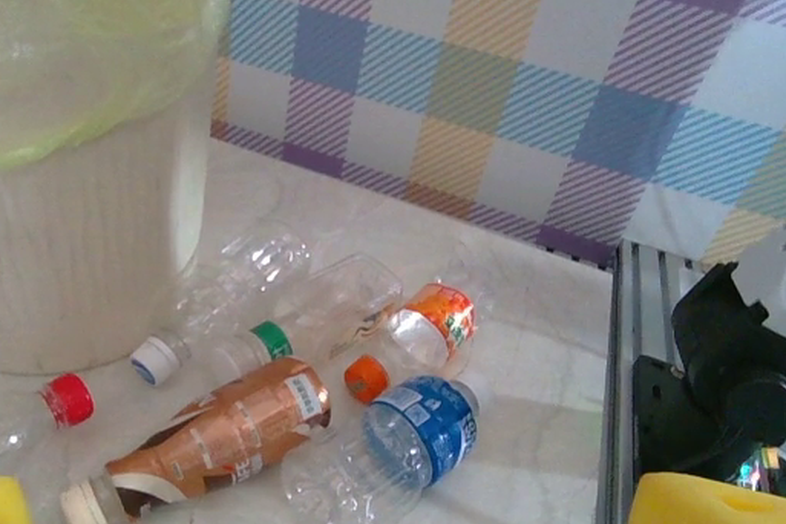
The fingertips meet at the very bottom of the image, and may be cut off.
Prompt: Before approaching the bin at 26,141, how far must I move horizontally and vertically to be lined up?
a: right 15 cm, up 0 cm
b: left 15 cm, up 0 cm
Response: b

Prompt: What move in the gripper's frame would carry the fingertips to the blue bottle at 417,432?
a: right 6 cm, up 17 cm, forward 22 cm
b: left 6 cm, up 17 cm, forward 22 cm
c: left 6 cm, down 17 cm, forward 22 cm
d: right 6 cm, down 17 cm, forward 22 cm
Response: d

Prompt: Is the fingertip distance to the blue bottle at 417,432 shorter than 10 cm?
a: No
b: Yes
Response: a

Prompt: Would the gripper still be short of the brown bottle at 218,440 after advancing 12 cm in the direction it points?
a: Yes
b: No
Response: a

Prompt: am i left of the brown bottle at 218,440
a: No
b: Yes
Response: a

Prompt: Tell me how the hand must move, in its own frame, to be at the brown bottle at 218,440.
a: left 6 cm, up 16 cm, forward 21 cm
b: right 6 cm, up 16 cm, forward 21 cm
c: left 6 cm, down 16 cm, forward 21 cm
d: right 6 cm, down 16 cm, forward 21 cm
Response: c

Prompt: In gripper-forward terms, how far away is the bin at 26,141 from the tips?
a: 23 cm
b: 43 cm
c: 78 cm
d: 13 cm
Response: a

